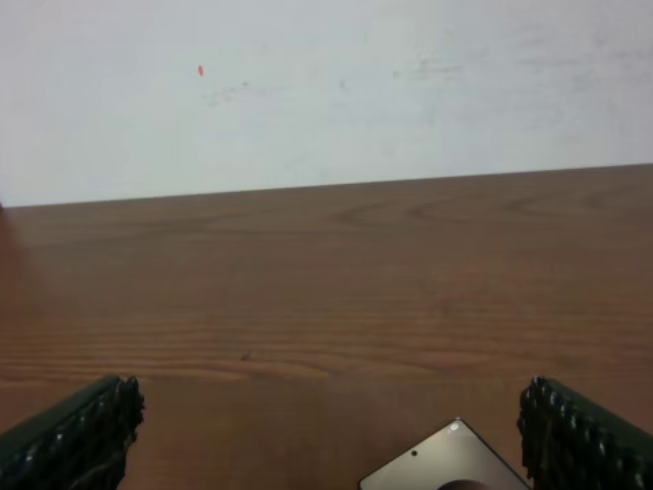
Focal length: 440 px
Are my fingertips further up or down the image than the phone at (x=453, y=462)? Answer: Up
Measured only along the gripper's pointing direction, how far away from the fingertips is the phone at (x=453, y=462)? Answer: 0.096 meters
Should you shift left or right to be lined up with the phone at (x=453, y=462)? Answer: Right
